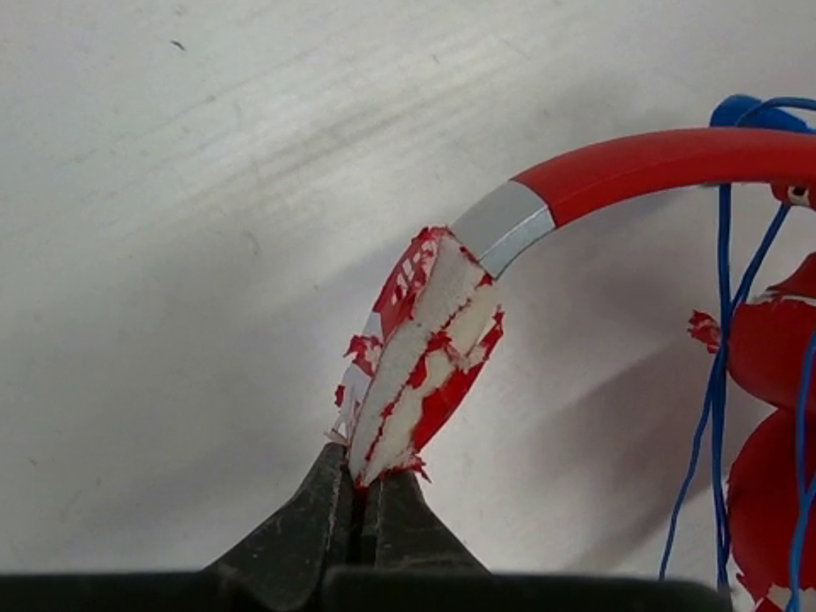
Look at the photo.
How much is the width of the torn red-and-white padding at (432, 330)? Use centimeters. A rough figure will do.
about 2cm

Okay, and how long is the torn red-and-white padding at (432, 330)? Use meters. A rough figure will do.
about 0.04m

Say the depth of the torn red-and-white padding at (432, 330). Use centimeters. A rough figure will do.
about 11cm

